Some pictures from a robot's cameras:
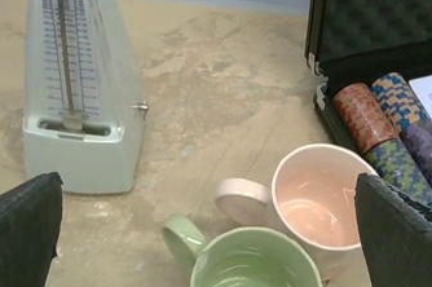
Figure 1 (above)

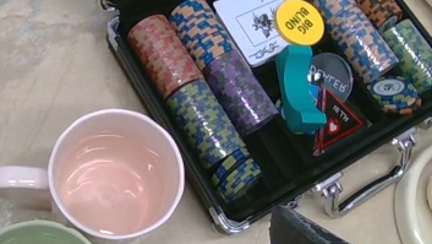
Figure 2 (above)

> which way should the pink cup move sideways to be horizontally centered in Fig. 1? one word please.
Left
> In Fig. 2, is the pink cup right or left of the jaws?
Left
